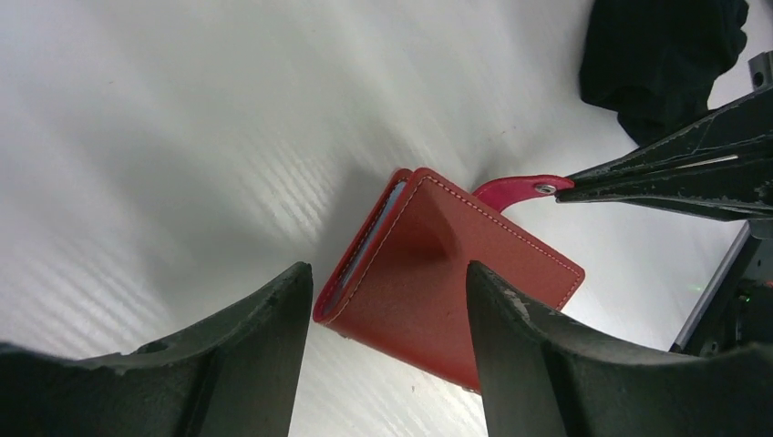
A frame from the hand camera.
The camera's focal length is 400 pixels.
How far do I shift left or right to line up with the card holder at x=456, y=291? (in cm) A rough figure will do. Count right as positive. 3
